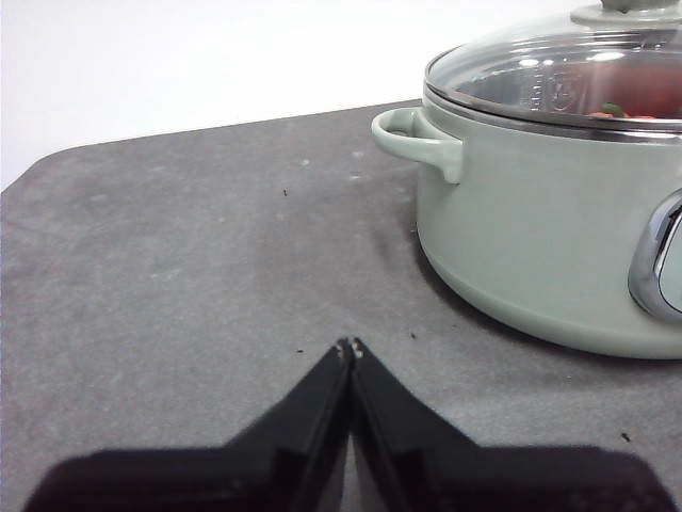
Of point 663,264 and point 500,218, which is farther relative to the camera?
point 500,218

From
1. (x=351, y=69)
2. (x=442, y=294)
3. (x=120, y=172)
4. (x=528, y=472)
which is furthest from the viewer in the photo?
(x=351, y=69)

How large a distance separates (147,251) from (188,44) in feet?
1.304

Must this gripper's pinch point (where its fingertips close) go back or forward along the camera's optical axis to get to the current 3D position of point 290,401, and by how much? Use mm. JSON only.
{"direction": "back", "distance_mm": 38}

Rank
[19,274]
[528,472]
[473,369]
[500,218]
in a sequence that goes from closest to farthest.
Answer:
[528,472] < [500,218] < [473,369] < [19,274]

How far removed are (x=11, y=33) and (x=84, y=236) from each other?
388 mm

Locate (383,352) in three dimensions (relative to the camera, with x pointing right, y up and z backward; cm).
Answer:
(2.1, -6.0, -30.2)

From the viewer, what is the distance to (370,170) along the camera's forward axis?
1.791 ft

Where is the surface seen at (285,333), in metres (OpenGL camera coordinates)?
(-0.043, -0.052, -0.327)

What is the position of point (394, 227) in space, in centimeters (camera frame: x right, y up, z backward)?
(4.1, 2.6, -43.2)

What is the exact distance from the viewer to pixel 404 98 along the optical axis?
0.792 metres

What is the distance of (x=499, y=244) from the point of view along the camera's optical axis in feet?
0.860

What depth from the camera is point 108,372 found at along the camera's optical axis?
1.019ft

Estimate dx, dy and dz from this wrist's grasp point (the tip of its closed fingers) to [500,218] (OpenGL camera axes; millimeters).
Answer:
(80, 47, -122)

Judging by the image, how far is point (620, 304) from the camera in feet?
0.777

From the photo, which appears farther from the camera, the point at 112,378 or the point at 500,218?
the point at 112,378

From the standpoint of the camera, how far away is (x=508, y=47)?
36.1 cm

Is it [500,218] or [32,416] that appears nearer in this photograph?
[500,218]

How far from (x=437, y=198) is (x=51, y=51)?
0.650 m

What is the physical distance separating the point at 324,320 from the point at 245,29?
1.760 ft

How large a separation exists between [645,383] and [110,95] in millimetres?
745

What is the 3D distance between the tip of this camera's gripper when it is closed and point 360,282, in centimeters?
23.5

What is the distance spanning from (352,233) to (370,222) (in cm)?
2.3

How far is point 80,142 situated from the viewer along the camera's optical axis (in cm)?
73.6

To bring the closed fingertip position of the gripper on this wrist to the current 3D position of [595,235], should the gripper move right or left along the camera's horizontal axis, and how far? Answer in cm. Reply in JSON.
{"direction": "right", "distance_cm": 11.4}

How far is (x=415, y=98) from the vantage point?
79.7 centimetres

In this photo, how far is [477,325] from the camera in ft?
1.029
